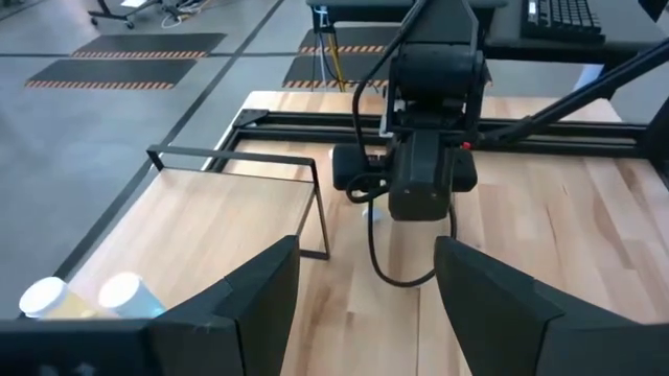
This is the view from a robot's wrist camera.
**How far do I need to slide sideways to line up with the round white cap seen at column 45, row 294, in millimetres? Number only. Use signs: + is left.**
213

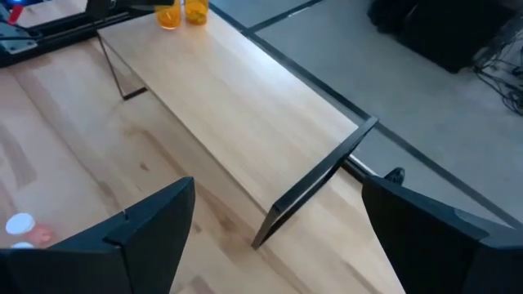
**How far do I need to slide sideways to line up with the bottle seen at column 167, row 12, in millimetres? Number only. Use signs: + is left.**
152

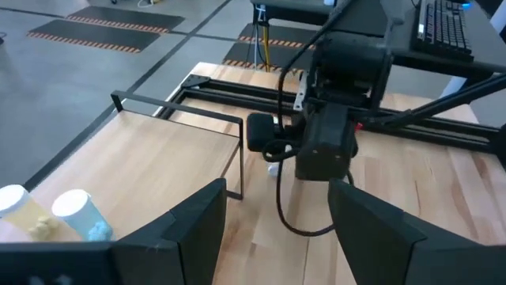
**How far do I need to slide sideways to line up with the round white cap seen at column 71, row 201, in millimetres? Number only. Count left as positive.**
163

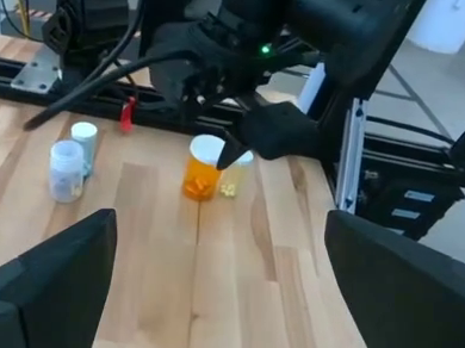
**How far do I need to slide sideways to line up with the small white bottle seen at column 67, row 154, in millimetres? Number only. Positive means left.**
129

